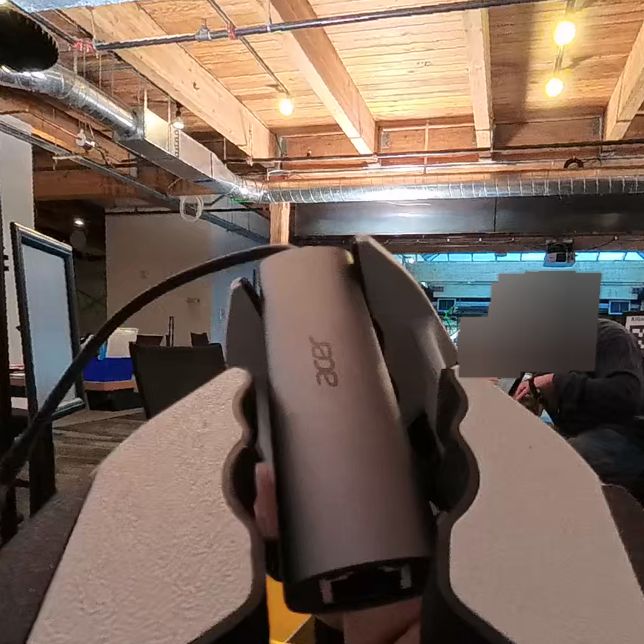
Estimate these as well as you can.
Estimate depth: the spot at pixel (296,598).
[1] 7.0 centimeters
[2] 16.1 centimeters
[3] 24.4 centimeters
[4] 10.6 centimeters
[4]
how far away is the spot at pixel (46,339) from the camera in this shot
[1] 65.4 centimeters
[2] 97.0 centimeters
[2]
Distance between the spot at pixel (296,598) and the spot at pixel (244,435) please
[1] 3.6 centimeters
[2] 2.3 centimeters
[1]
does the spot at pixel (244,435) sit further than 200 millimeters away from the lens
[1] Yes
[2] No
[2]
